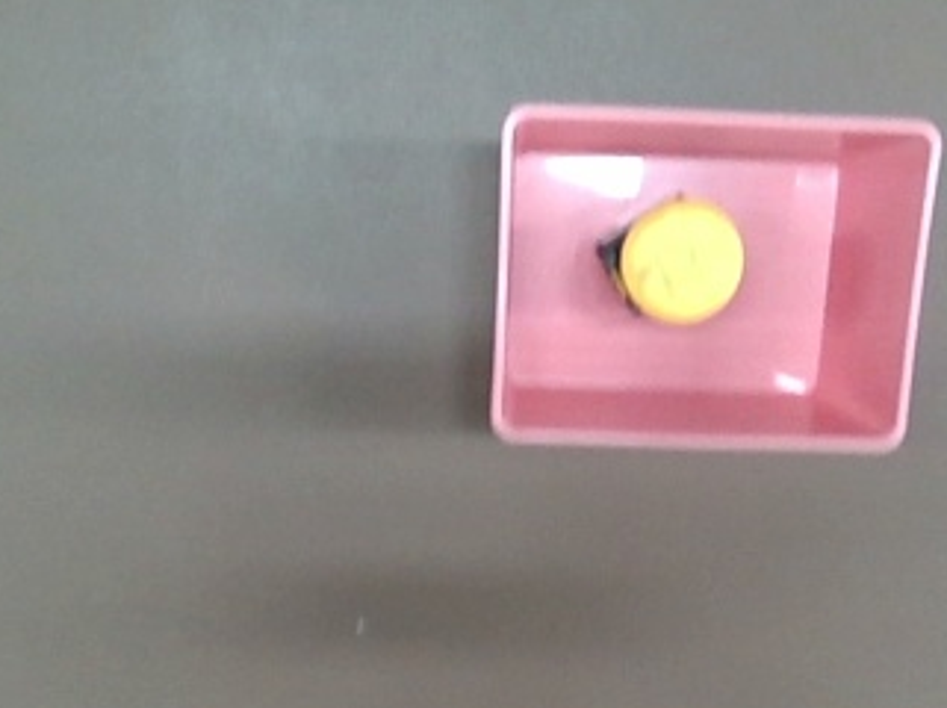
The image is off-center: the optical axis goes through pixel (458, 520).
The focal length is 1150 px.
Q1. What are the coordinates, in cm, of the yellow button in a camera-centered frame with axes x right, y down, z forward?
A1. (7.0, -8.2, 36.4)

